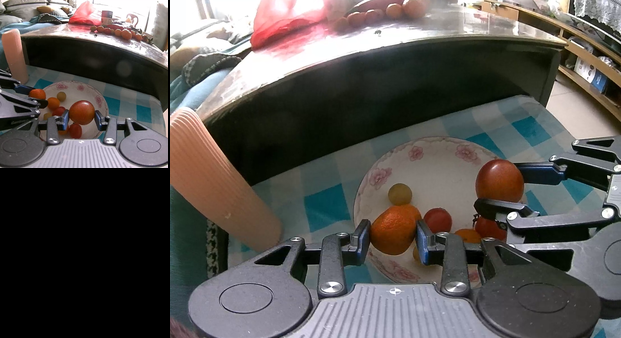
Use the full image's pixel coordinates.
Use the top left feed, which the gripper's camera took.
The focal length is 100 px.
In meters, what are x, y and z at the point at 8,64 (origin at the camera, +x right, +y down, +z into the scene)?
(-0.226, -0.065, 0.221)

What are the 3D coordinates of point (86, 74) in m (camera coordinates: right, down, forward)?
(0.009, -0.031, 0.318)

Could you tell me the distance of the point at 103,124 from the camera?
93 mm

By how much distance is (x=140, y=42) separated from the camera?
14.91 inches

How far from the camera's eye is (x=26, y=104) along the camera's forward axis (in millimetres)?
110

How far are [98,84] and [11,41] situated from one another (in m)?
0.291

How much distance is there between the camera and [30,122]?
8.0 centimetres

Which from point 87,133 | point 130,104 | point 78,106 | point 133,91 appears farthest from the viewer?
point 133,91

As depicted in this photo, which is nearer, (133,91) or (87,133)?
(87,133)

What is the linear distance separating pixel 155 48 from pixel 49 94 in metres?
0.550

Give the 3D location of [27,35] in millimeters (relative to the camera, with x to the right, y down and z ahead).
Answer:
(-203, -181, 272)

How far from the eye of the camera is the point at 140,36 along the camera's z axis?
15.93 inches

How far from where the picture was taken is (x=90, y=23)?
58.1 cm

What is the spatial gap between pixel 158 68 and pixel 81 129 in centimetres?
25.6

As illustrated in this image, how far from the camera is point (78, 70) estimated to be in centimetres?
31.8

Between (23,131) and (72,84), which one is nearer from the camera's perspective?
(23,131)

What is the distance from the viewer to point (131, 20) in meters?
2.578

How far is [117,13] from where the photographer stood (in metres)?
2.532

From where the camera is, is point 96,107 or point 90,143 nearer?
point 90,143

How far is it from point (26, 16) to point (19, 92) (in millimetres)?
1107

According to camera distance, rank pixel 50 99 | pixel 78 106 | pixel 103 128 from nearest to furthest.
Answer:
pixel 103 128 < pixel 78 106 < pixel 50 99

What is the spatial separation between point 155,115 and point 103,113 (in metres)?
0.184

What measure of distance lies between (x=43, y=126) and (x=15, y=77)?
0.869ft
